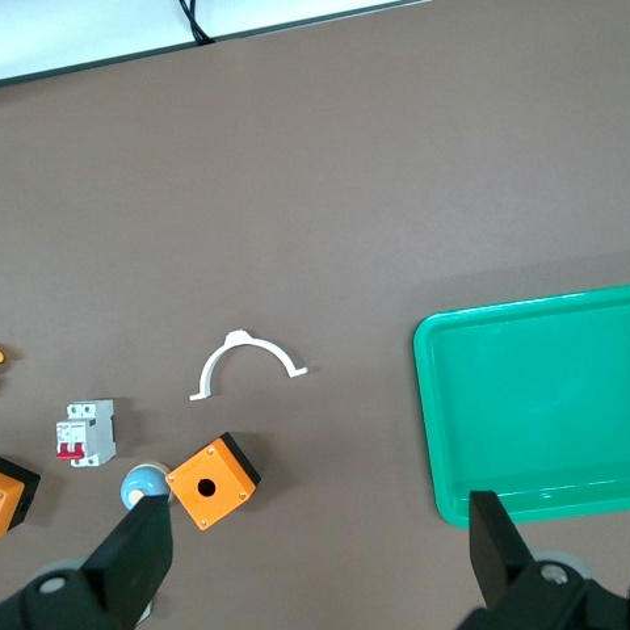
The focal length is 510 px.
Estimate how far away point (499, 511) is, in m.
0.13
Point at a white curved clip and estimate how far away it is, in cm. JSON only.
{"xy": [238, 337], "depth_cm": 63.4}
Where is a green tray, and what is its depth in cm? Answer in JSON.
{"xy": [565, 400], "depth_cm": 62.5}
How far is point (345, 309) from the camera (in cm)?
64.0
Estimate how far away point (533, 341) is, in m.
0.63
